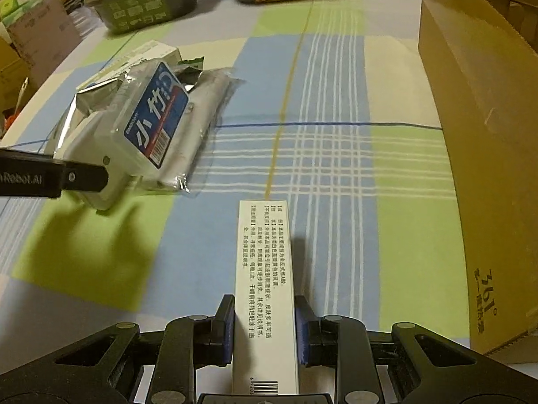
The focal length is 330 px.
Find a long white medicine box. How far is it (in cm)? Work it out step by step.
Position in the image: (264, 272)
Edge pixels: (234, 297), (294, 297)
Size in pixels = 294 - 234 = 60 px
Actual size: about 2.3 cm
Distance from the camera = focal length * actual size / size in pixels = 330 * 2.3 / 60 = 12.6 cm
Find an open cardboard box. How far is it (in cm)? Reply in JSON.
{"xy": [509, 148], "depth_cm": 12.1}
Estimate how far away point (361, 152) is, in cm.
24.3
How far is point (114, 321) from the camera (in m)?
0.195
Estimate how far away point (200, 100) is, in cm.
28.4
